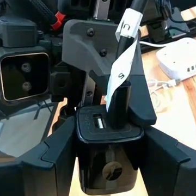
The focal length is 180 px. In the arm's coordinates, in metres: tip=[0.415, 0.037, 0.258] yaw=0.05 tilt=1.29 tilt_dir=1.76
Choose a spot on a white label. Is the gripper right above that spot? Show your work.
White label: at (121, 60)
Where the gripper would land: (108, 127)
Offset right in the picture ≈ 0.023 m
Offset up in the picture ≈ 0.005 m
Picture right, in the arm's axes = (cos(yaw), sin(yaw)) = (cos(0.05), sin(0.05)) = (0.999, 0.050)
Picture up, in the arm's axes = (-sin(yaw), cos(yaw)) = (-0.050, 0.999)
Move = offset right * picture right + offset up * picture up = 0.023 * (0.999, 0.050) + 0.005 * (-0.050, 0.999) = (0.023, 0.006) m
Goal = tip + move = (0.415, 0.037) + (0.023, 0.006) = (0.438, 0.043) m
Length of the move = sqrt(0.023^2 + 0.006^2) = 0.024 m
Lined up (within 0.02 m)? 0.024 >= 0.02, so no
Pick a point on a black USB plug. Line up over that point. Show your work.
Black USB plug: at (120, 106)
Where the gripper would land: (108, 127)
Offset right in the picture ≈ 0.015 m
Offset up in the picture ≈ -0.010 m, after correcting for the viewing angle (in raw pixels, the point is above the landing spot)
Picture right, in the arm's axes = (cos(yaw), sin(yaw)) = (cos(0.05), sin(0.05)) = (0.999, 0.050)
Picture up, in the arm's axes = (-sin(yaw), cos(yaw)) = (-0.050, 0.999)
Move = offset right * picture right + offset up * picture up = 0.015 * (0.999, 0.050) + (-0.010) * (-0.050, 0.999) = (0.015, -0.009) m
Goal = tip + move = (0.415, 0.037) + (0.015, -0.009) = (0.430, 0.028) m
Length of the move = sqrt(0.015^2 + (-0.009)^2) = 0.017 m
Lined up before moving (within 0.02 m)? 0.017 < 0.02, so yes
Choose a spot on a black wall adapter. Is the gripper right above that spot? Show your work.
Black wall adapter: at (109, 150)
Where the gripper would land: (108, 127)
Offset right in the picture ≈ 0.004 m
Offset up in the picture ≈ -0.025 m
Picture right, in the arm's axes = (cos(yaw), sin(yaw)) = (cos(0.05), sin(0.05)) = (0.999, 0.050)
Picture up, in the arm's axes = (-sin(yaw), cos(yaw)) = (-0.050, 0.999)
Move = offset right * picture right + offset up * picture up = 0.004 * (0.999, 0.050) + (-0.025) * (-0.050, 0.999) = (0.005, -0.025) m
Goal = tip + move = (0.415, 0.037) + (0.005, -0.025) = (0.420, 0.012) m
Length of the move = sqrt(0.005^2 + (-0.025)^2) = 0.025 m
Lined up (within 0.02 m)? 0.025 >= 0.02, so no
